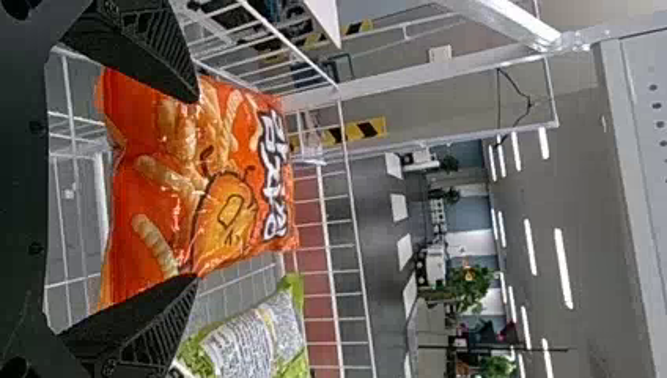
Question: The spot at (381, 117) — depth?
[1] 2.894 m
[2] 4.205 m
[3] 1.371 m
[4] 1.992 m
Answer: [4] 1.992 m

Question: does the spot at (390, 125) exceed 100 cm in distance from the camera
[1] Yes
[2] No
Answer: [1] Yes

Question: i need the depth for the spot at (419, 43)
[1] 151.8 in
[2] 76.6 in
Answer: [2] 76.6 in

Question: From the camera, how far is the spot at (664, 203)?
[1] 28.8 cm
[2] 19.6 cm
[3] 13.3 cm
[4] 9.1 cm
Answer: [1] 28.8 cm

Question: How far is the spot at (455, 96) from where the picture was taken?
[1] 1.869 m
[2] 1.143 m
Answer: [1] 1.869 m

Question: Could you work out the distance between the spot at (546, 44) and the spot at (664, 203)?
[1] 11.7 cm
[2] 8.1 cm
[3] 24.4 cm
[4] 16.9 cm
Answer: [4] 16.9 cm

